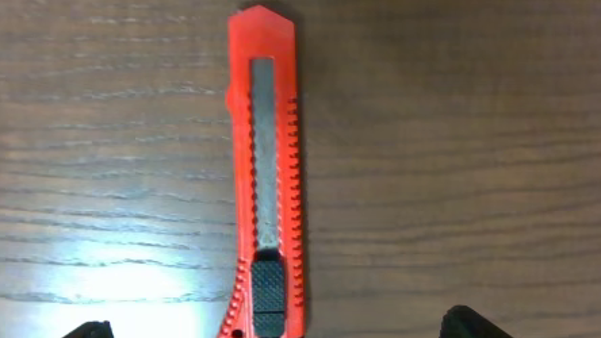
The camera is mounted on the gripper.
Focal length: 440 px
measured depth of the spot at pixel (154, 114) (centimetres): 17.2
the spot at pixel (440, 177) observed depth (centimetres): 18.3
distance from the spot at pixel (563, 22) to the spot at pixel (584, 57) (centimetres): 1.6
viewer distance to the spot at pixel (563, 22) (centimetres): 17.6
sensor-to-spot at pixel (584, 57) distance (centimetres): 17.9
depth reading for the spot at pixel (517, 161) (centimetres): 18.4
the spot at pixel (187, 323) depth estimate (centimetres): 18.7
